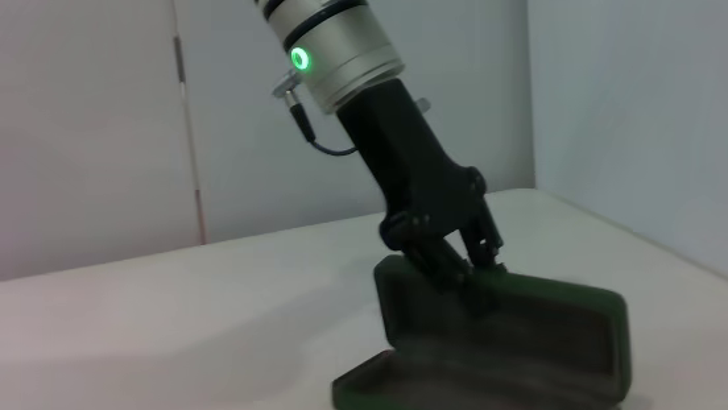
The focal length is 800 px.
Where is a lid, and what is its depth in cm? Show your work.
Position in the image: (555, 334)
Edges: (493, 375), (513, 274)
Apparent size = sqrt((513 - 493)^2 + (375 - 274)^2) = 103 px
Physical size: about 6.3 cm
Distance = focal length * physical size / apparent size = 800 * 6.3 / 103 = 48.9 cm
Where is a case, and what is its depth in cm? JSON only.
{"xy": [534, 371], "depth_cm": 46.8}
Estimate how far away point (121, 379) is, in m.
0.550
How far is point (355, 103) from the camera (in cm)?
44.7
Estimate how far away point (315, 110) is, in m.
0.835
